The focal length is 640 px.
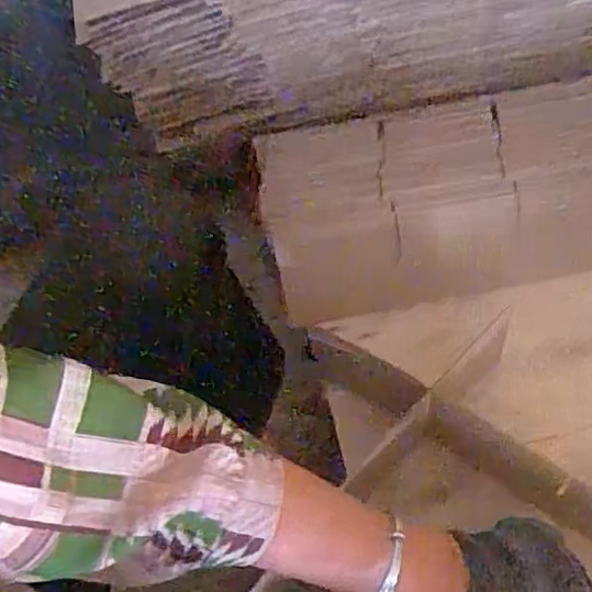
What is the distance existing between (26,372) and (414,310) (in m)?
0.446

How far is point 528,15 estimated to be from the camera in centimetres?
70.1

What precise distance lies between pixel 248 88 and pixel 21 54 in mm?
233

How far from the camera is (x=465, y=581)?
37.6 centimetres

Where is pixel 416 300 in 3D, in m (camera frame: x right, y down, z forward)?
(0.140, 0.006, 0.715)

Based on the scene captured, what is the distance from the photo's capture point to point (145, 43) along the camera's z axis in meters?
0.649

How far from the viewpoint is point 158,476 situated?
35.6 cm

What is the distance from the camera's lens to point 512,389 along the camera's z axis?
2.071ft

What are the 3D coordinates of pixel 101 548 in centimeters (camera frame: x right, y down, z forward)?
(-9.4, 12.8, 33.6)

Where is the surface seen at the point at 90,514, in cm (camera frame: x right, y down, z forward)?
(-9.9, 11.1, 33.8)

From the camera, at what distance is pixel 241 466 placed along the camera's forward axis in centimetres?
36.8

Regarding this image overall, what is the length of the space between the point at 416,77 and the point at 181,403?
51.8 cm

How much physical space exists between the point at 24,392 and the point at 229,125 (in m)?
0.465

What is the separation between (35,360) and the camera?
13.47 inches

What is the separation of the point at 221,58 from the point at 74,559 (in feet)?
1.647

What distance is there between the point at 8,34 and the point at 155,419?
0.541m

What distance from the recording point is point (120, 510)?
1.119 ft

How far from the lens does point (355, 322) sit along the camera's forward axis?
2.295 feet
